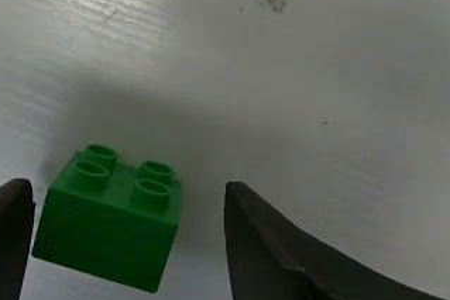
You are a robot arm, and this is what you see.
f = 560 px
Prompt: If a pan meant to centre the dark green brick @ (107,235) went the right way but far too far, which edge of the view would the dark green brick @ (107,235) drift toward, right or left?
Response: Right

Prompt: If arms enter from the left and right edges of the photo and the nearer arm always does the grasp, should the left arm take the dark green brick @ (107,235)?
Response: Yes

